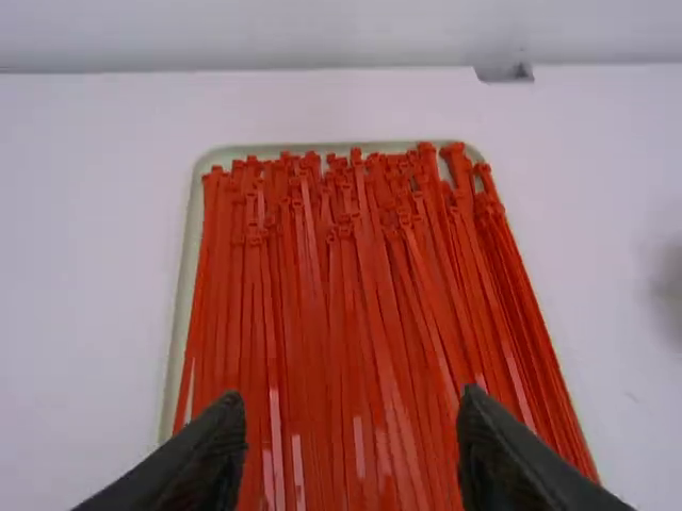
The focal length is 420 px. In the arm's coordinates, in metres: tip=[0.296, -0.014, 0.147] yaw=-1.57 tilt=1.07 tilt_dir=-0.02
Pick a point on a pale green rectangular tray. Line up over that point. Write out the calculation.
Pale green rectangular tray: pixel (181, 318)
Going straight down, the gripper lands at: (341, 492)
Error right in the image: about -0.114 m
Error up in the image: about 0.108 m
Image right, in the arm's axes = (cos(yaw), sin(yaw)) = (cos(-1.57), sin(-1.57)) = (0.001, -1.000)
Image up, in the arm's axes = (-sin(yaw), cos(yaw)) = (1.000, 0.001)
Move = error right * image right + error up * image up = -0.114 * (0.001, -1.000) + 0.108 * (1.000, 0.001) = (0.108, 0.114) m
New position = tip + move = (0.296, -0.014) + (0.108, 0.114) = (0.404, 0.100) m
Length of the move = sqrt(0.108^2 + 0.114^2) = 0.157 m
Lined up to begin with (within 0.02 m)? 0.157 >= 0.02, so no
